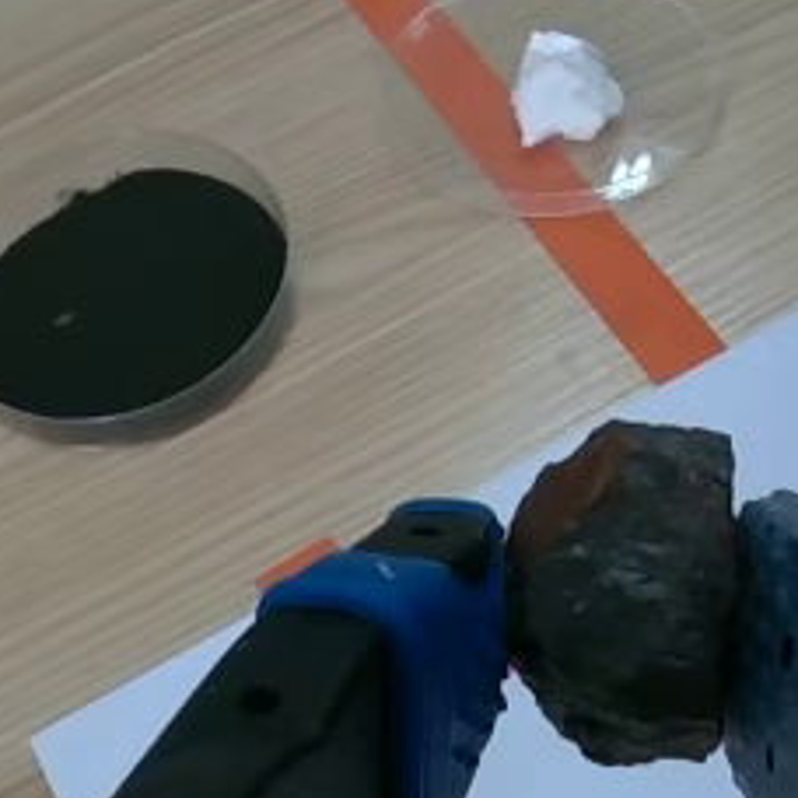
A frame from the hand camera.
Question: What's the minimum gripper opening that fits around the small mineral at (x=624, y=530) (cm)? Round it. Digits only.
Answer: 2

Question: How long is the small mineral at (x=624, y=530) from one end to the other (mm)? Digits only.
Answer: 33

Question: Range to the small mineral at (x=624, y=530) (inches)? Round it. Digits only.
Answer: 5

